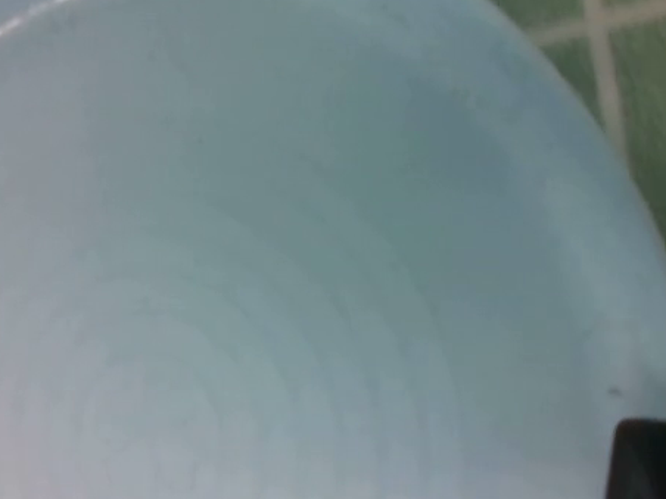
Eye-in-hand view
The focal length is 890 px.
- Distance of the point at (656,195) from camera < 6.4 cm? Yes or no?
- No.
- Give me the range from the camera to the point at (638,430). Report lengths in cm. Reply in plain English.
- Estimated at 10.9 cm.
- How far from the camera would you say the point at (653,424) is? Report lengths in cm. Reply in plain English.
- I'd say 11.2 cm.
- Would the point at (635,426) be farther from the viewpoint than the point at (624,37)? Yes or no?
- No.
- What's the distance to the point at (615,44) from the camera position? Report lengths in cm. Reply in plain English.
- About 15.9 cm from the camera.
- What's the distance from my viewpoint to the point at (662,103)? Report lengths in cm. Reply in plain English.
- It's roughly 15.6 cm from the lens.
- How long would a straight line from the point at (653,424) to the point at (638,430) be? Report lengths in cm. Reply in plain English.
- Best guess: 0.4 cm.
